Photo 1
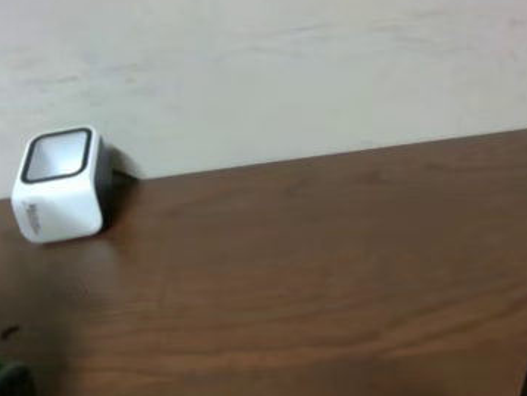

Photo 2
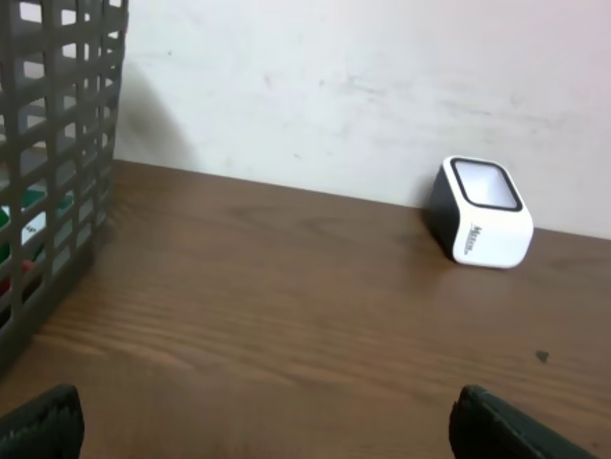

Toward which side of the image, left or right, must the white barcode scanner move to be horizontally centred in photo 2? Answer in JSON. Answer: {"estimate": "left"}
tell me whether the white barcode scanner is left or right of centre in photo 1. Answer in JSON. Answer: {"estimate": "left"}
